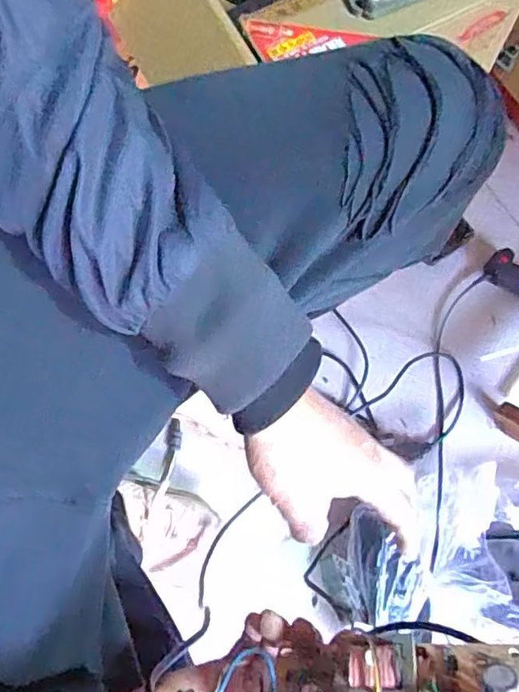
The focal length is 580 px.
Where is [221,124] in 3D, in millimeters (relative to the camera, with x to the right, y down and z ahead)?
(-23, -135, 355)

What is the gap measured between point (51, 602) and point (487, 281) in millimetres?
691

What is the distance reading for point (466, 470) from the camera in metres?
0.732

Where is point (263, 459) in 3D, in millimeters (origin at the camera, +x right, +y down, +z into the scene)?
(2, 66, 335)

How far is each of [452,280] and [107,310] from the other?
62.6 cm

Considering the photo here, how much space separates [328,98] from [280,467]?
21.7 cm

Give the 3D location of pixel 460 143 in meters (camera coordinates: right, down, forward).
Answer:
(0.118, -0.119, 0.337)

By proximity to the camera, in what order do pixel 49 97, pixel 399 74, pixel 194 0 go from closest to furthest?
pixel 49 97, pixel 399 74, pixel 194 0

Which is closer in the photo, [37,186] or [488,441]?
[37,186]

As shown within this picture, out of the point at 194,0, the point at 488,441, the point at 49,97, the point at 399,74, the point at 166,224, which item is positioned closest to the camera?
the point at 49,97

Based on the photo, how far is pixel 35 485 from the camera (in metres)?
0.336

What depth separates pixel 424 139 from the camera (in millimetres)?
335

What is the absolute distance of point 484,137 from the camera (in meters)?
0.340

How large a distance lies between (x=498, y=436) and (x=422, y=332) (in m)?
0.172

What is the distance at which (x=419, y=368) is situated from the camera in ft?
2.574

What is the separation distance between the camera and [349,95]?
33.7 cm

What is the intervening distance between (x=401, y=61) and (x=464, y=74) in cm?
3.8

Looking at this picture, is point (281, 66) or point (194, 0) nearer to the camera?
point (281, 66)

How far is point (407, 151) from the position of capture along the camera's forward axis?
13.22 inches

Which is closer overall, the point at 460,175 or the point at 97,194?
the point at 97,194

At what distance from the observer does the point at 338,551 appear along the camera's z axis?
652mm

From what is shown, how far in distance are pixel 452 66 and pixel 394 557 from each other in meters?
0.512

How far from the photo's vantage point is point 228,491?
2.537ft
